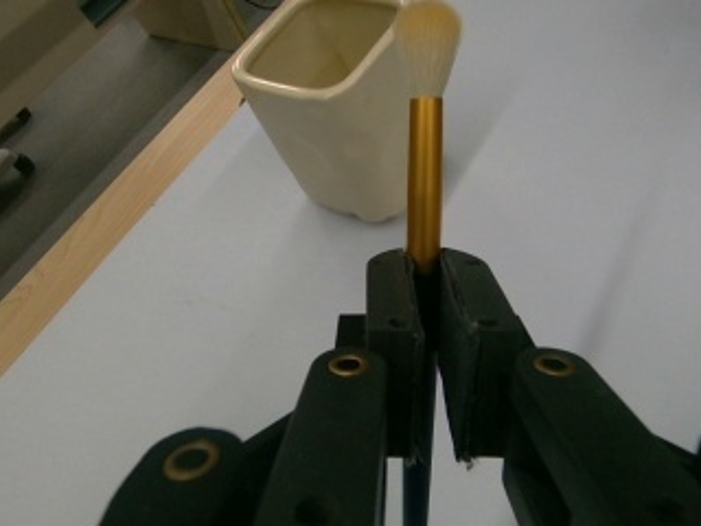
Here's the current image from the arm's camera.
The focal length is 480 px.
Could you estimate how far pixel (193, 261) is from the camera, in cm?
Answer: 33.9 cm
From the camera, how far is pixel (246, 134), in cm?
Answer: 39.5 cm
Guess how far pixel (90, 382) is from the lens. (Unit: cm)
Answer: 31.2 cm
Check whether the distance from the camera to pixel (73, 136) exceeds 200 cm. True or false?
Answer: false
